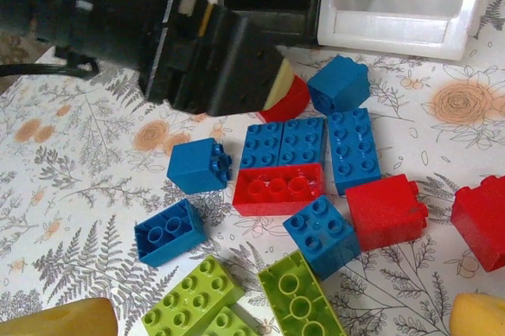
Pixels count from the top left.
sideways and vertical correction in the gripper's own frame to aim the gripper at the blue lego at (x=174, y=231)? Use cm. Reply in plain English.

In the gripper frame, pointing the fingers straight at the blue lego at (x=174, y=231) calls for a shift of 7.8 centimeters left and 6.7 centimeters down.

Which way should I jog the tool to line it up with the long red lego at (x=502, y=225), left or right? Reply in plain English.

In this image, the long red lego at (x=502, y=225) sits on the gripper's right.

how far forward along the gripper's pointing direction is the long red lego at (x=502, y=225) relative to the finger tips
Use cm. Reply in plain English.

The axial distance from the jaws to the long red lego at (x=502, y=225) is 7.9 centimeters.

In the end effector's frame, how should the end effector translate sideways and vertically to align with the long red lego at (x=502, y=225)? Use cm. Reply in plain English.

To center the long red lego at (x=502, y=225) on the tool axis, the gripper moves 11.6 centimeters right and 2.2 centimeters down.

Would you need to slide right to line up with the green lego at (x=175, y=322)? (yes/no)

No.

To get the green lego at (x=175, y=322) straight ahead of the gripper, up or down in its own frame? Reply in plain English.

For pointing at the green lego at (x=175, y=322), the required vertical shift in the gripper's frame is down.

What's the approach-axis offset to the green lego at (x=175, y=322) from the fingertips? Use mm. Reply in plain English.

The green lego at (x=175, y=322) lies ahead of the gripper tips, along the gripper axis, by 88 millimeters.

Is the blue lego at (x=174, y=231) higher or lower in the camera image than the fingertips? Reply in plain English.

The blue lego at (x=174, y=231) is higher in the camera image.

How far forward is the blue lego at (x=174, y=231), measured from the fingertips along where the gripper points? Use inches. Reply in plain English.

The forward offset of the blue lego at (x=174, y=231) from the gripper's fingertips along the gripper's pointing direction is 5.7 inches.

